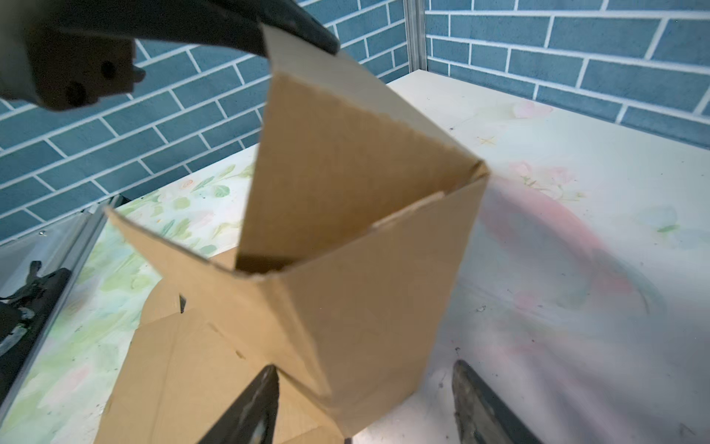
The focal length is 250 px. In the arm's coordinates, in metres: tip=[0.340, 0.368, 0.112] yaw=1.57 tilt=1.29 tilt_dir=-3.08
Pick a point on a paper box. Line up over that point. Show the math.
Paper box: at (346, 161)
Where the gripper would land: (358, 375)
Gap right in the image ≈ 0.015 m, ignoring height (the point only appears left of the landing spot because of the viewpoint)
Gap up in the image ≈ 0.008 m
Image right, in the arm's axes = (cos(yaw), sin(yaw)) = (cos(1.57), sin(1.57)) = (0.001, 1.000)
Image up, in the arm's axes = (-sin(yaw), cos(yaw)) = (-1.000, 0.001)
Move = gap right · image right + gap up · image up = 0.015 · (0.001, 1.000) + 0.008 · (-1.000, 0.001) = (-0.008, 0.015) m
Goal = tip + move = (0.340, 0.368) + (-0.008, 0.015) = (0.332, 0.383) m
Distance to move = √((-0.008)² + 0.015²) = 0.017 m
Lined up before the move (within 0.02 m)? 0.017 < 0.02, so yes
